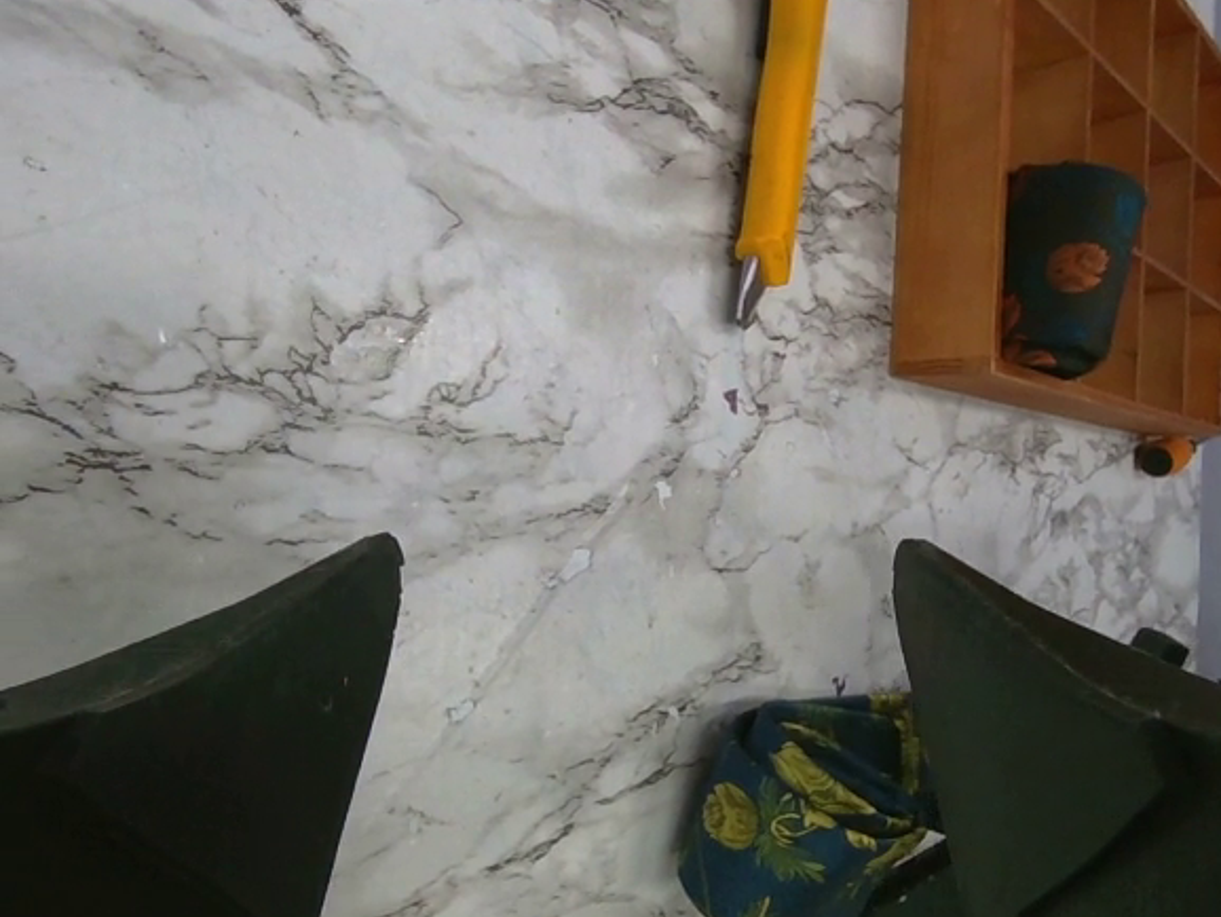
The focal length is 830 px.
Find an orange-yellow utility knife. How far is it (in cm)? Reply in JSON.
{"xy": [795, 30], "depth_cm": 29.3}
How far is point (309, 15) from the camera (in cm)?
19.8
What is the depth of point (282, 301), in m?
0.195
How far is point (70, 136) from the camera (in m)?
0.166
